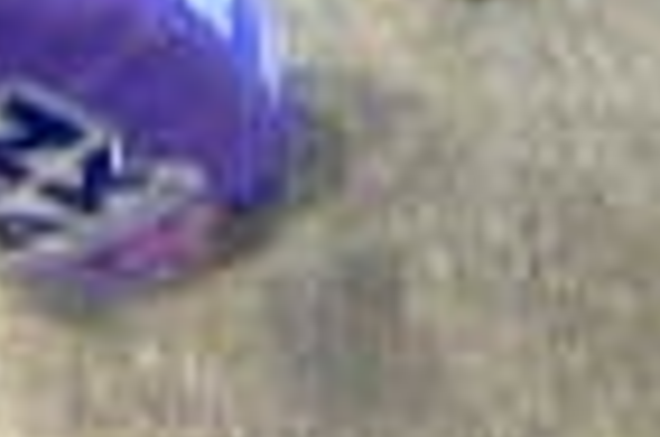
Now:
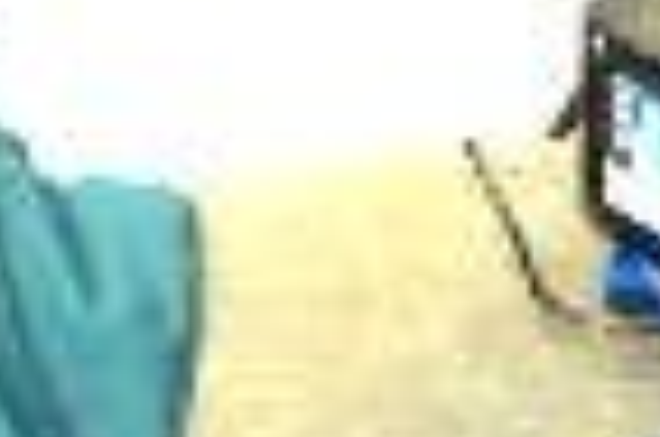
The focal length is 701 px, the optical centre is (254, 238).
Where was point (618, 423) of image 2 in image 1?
out of view
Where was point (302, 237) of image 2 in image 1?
out of view
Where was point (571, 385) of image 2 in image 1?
out of view
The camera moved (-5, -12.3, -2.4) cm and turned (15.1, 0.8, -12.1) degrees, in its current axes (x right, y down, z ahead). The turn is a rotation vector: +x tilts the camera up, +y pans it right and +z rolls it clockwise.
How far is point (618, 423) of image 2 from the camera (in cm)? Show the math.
In image 1: out of view, so can't triangulate
Estimated depth ≈ 20.1 cm
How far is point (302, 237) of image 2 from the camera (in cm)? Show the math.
In image 1: out of view, so can't triangulate
Estimated depth ≈ 28.5 cm
